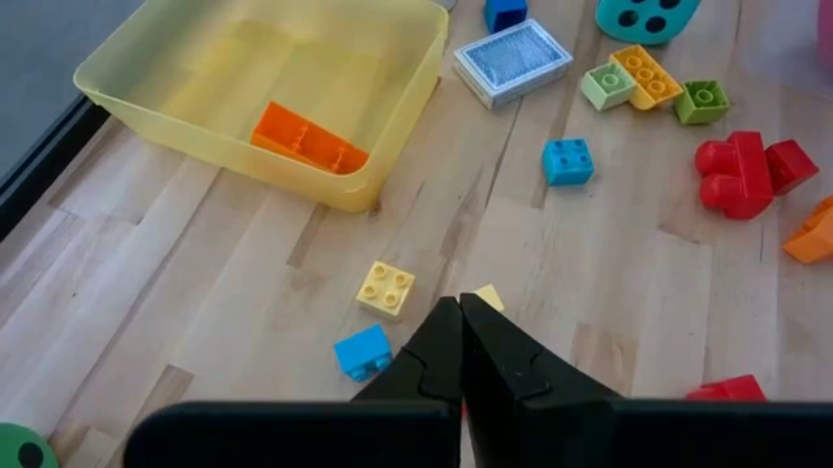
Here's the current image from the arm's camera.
<question>Turn this picture upside down. Is the blue block located at (565, 157) then on the right or left of the small yellow block located at (385, 287)?</question>
<answer>left</answer>
<question>Reading the photo left to right like a line of English text, do you come to the blue block located at (565, 157) before or after the photo's centre?</question>
<answer>after</answer>
